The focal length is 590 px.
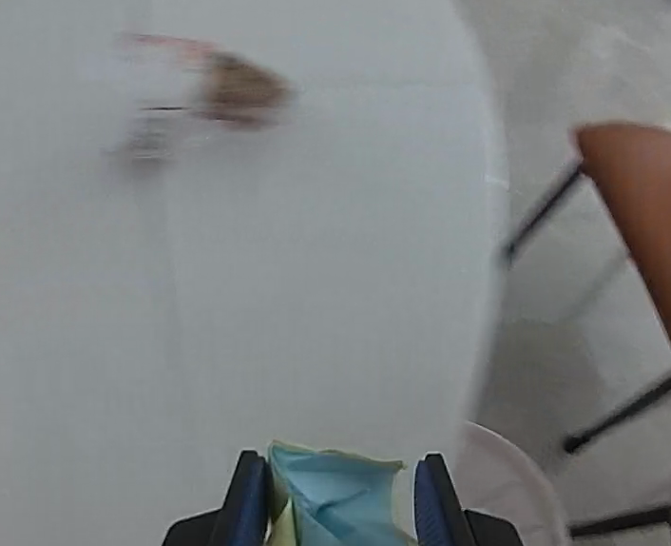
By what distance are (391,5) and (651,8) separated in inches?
94.14

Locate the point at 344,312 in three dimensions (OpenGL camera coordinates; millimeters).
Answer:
(4, -18, -268)

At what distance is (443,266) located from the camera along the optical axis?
28.9 cm

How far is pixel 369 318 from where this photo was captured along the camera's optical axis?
26.8cm

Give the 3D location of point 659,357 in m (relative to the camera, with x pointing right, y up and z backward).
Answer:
(0.745, -0.177, -1.193)

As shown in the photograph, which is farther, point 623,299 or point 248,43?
point 623,299

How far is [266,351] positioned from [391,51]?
0.746ft

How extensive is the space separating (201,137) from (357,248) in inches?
4.23

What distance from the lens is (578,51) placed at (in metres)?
1.762

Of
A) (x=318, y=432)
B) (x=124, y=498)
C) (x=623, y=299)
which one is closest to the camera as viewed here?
(x=124, y=498)

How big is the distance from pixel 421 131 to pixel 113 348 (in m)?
0.209

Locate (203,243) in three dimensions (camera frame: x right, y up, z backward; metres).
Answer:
(-0.063, 0.015, -0.276)

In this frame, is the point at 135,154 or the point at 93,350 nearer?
the point at 93,350

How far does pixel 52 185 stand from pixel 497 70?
1555 millimetres

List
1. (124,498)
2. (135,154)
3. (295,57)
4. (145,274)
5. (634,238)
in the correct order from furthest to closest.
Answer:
1. (634,238)
2. (295,57)
3. (135,154)
4. (145,274)
5. (124,498)

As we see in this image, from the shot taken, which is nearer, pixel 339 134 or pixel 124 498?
pixel 124 498

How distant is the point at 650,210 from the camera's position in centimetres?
77.8

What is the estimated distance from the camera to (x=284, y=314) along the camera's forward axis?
0.863ft

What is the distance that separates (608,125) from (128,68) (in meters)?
0.832

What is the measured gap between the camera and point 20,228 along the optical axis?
26.7 cm

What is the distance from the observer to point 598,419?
108.9 cm

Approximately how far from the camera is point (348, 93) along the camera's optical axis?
34.3 cm

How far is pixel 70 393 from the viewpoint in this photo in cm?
23.0
